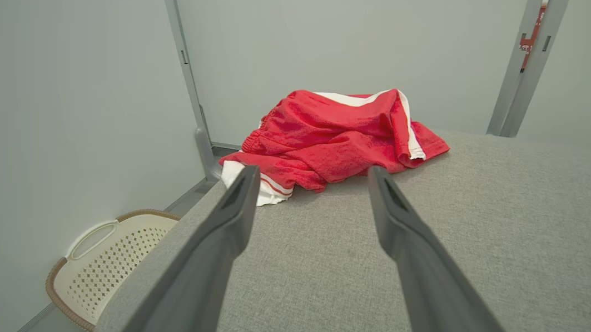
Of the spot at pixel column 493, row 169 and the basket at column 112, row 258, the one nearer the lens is the spot at pixel column 493, row 169.
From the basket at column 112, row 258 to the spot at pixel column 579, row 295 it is 30.4 inches.
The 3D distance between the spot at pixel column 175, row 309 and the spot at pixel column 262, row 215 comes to 10.3 inches.
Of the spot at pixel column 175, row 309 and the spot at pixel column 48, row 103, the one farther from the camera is the spot at pixel column 48, row 103.
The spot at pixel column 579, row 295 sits 8.1 inches from the camera.
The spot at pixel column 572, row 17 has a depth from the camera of 21.0 inches.
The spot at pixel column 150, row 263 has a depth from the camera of 11.5 inches.
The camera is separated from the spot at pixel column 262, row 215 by 12.6 inches.
